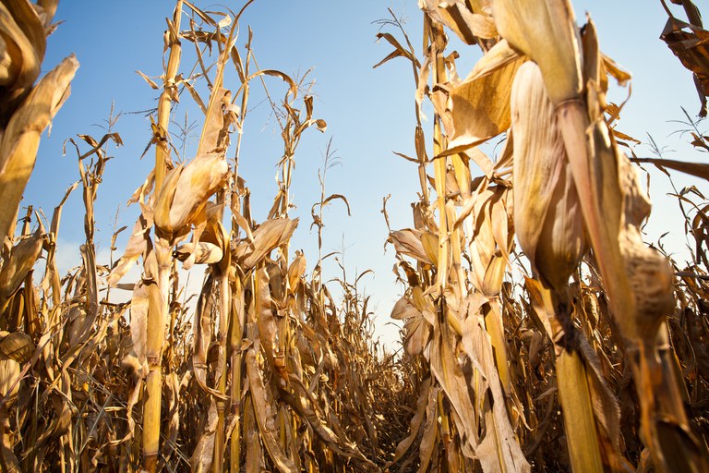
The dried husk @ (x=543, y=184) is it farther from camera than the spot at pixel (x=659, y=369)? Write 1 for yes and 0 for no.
1
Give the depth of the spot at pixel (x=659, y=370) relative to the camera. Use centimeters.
The camera is 35.4 centimeters from the spot at pixel (x=659, y=370).
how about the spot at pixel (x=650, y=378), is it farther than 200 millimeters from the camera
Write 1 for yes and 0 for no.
1
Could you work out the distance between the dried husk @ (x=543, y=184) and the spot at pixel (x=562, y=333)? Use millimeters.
~155 millimeters
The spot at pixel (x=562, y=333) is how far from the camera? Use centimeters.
Its depth is about 48.7 centimeters.
